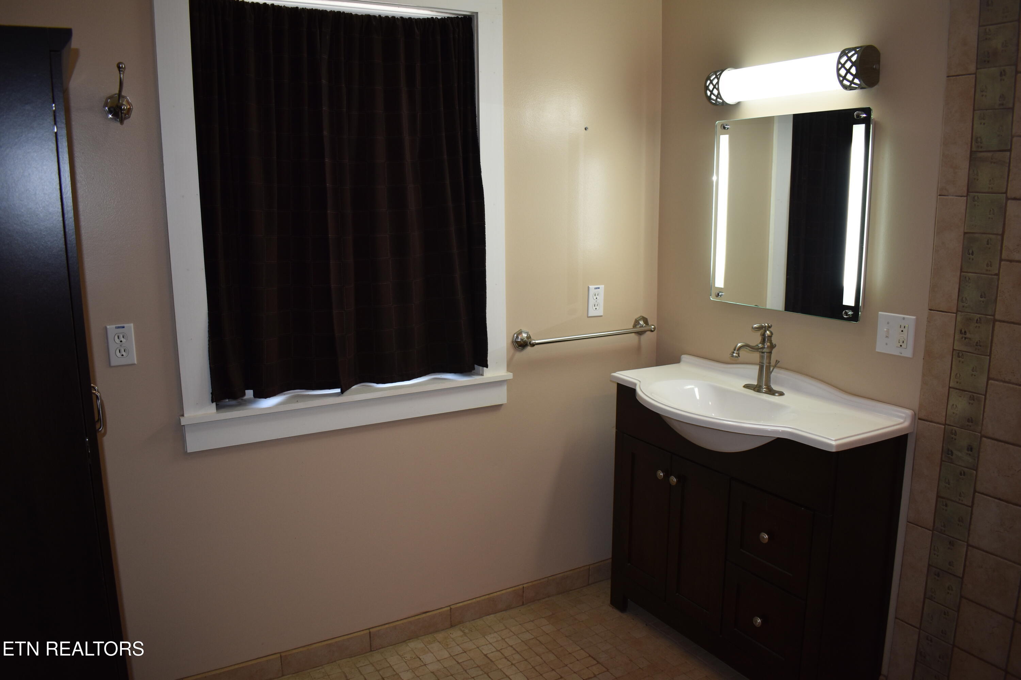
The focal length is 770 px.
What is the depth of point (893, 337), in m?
2.171
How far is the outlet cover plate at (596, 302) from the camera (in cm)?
291.7
